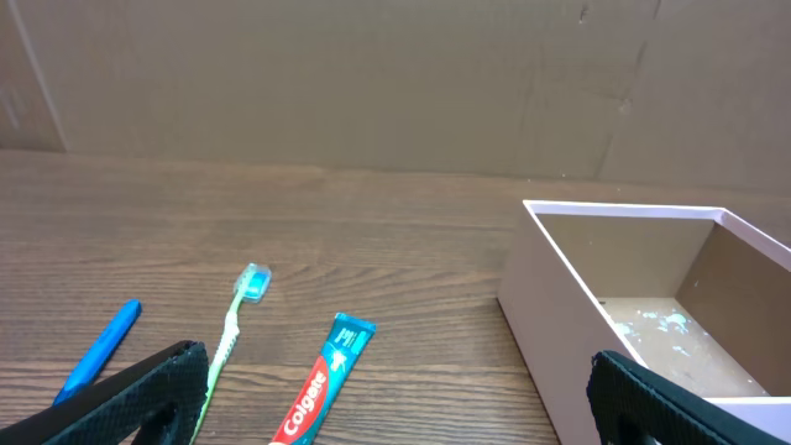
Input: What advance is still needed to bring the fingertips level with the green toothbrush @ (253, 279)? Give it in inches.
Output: Roughly 9.0 in.
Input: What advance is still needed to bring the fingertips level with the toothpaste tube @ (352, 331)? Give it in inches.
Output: Roughly 6.9 in.
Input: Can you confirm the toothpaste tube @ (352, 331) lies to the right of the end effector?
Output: Nope.
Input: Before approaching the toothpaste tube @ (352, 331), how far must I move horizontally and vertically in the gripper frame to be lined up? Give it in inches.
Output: To center the toothpaste tube @ (352, 331) on the tool axis, the gripper moves 1.3 in to the left and 5.6 in down.
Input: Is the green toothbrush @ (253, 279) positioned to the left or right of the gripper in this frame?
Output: From what I can see, left.
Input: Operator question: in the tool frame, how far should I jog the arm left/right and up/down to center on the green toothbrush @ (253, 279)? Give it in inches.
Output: Go 5.0 in to the left and 5.1 in down.
